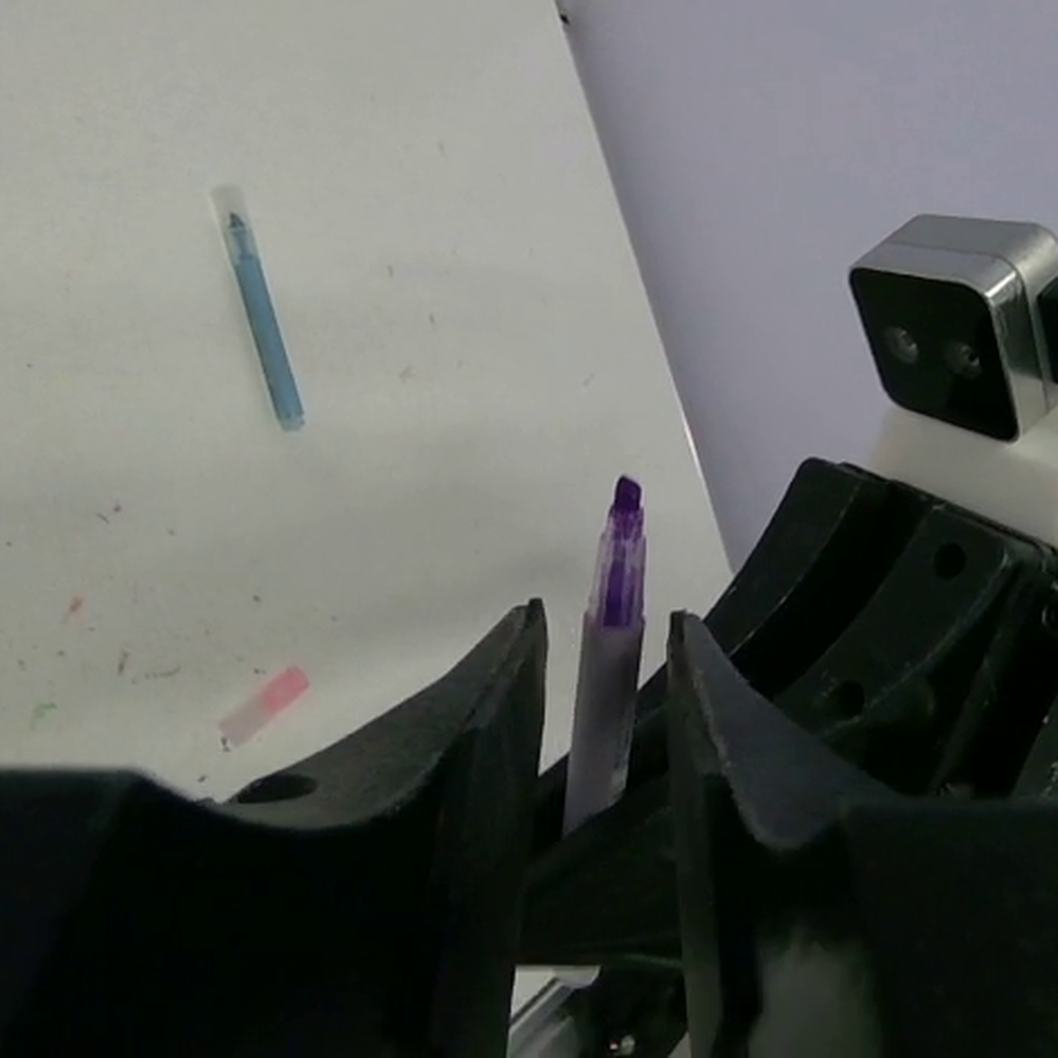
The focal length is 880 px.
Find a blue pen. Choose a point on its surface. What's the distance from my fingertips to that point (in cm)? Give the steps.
Where the fingertips would meet: pixel (607, 628), depth ≈ 14.9 cm
Blue pen: pixel (237, 235), depth ≈ 42.0 cm
Ahead = object depth - fingertip depth = 42.0 - 14.9 = 27.1 cm
Right of the fingertips ≈ -18.9 cm
Down from the fingertips ≈ -15.6 cm
Distance = √(ahead² + right² + down²) = √(27.1² + (-18.9)² + (-15.6)²) = 36.5 cm
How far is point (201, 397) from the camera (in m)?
0.386
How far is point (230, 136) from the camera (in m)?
0.434
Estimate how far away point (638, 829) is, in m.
0.157
